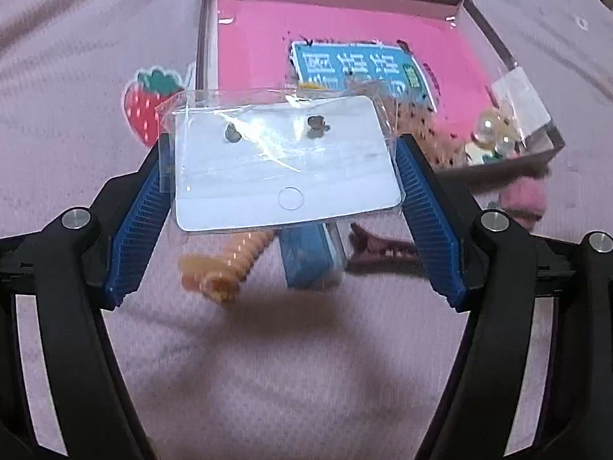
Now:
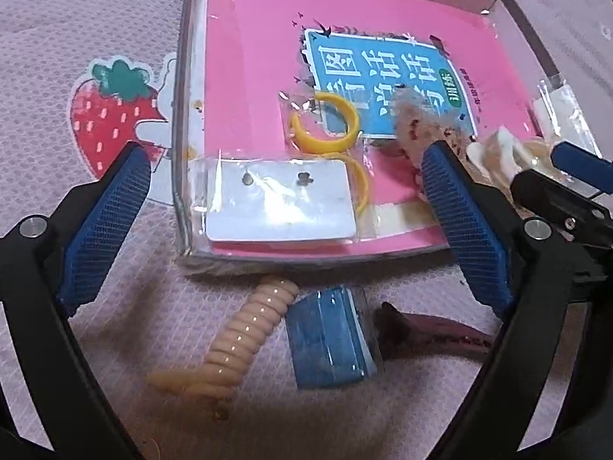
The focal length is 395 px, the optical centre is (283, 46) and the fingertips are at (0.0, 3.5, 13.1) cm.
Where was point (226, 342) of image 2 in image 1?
[234, 245]
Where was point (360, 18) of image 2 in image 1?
[337, 31]
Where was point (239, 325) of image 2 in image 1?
[244, 235]
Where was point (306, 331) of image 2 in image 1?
[291, 242]
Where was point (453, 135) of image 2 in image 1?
[416, 111]
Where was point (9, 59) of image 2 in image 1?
[75, 71]
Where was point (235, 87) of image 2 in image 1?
[241, 84]
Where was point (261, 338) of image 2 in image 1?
[260, 247]
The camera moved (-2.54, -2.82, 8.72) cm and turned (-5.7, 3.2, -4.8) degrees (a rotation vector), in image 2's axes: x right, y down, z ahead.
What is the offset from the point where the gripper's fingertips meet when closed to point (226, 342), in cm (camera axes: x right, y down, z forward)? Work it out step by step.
Match in image 1: (234, 245)
Lens distortion: too large to triangulate
Depth ≈ 12.1 cm
Right of the camera ≈ -2.2 cm
Down from the camera ≈ 11.5 cm
From the fingertips = (right, down, depth) - fingertips = (-2.2, 11.5, 12.1) - (0.0, 3.5, 13.1) = (-2.2, 8.0, -1.0) cm
Would the fingertips close on that exact spot? no
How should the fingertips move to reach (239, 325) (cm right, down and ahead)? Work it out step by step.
Match in image 1: (244, 235)
Lens distortion: too large to triangulate
Depth ≈ 12.9 cm
Right of the camera ≈ -1.7 cm
Down from the camera ≈ 11.2 cm
From the fingertips = (right, down, depth) - fingertips = (-1.7, 11.2, 12.9) - (0.0, 3.5, 13.1) = (-1.7, 7.7, -0.2) cm
Would the fingertips close on that exact spot? no
